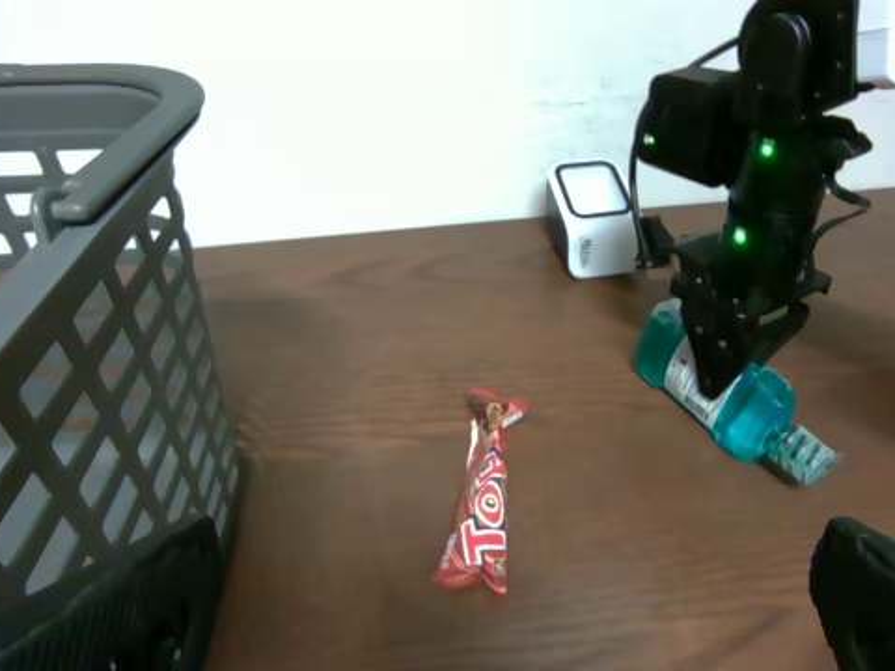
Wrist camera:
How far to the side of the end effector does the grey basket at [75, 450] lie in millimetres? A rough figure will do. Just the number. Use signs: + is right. -157
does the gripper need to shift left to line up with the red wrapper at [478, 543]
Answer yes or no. yes
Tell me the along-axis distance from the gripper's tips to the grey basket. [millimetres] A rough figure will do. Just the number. 105
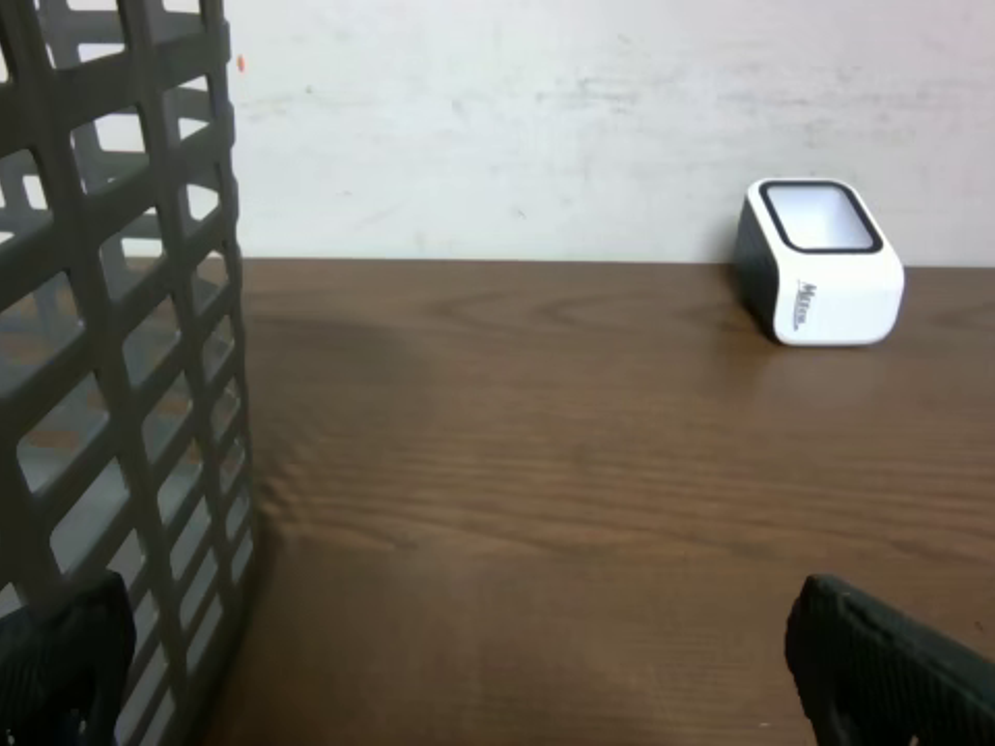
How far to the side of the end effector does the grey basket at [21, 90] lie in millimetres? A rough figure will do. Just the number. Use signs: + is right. -72
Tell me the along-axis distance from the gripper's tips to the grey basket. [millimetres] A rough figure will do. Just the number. 51
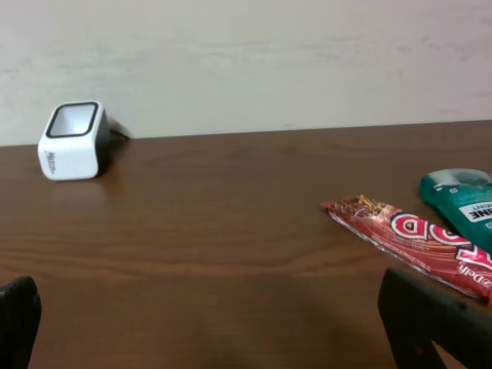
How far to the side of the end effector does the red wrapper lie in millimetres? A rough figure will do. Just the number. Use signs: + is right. +202
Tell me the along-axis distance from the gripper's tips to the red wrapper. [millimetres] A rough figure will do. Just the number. 162
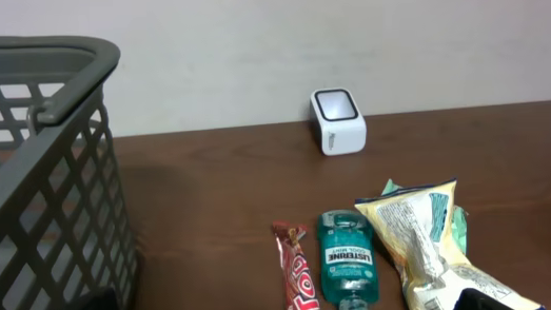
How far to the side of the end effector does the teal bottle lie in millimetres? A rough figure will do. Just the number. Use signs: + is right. +76
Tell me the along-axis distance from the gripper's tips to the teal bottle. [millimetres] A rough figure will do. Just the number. 231
